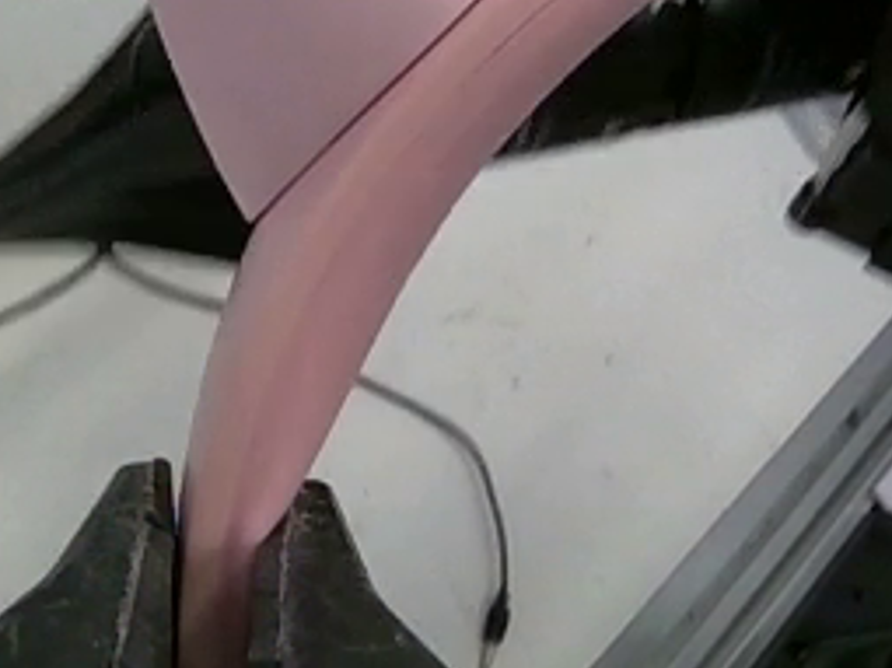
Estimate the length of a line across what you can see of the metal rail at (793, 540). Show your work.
True size ≈ 5.3 cm
Edges: (738, 493), (825, 568)
Size in pixels = sqrt((825 - 738)^2 + (568 - 493)^2) = 115 px
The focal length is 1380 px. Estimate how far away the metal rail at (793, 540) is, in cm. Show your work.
Depth = focal length * true size / size in pixels = 1380 * 5.3 / 115 = 63.6 cm
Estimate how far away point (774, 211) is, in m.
0.681
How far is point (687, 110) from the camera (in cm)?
30.5
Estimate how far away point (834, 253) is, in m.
0.692
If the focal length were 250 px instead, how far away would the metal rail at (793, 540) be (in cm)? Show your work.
Depth = focal length * true size / size in pixels = 250 * 5.3 / 115 = 11.5 cm
